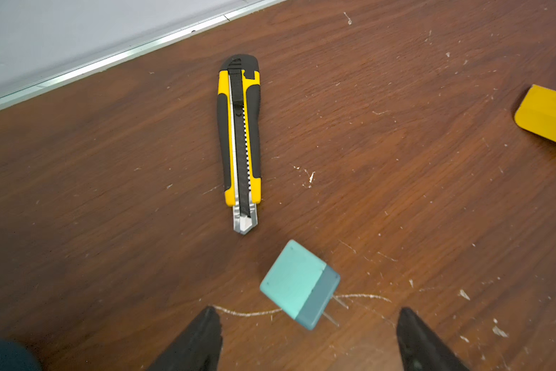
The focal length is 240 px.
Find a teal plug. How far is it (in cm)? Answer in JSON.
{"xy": [296, 282], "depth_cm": 16.8}
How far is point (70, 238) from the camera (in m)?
0.187
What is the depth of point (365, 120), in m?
0.250
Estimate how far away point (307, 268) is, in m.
0.172
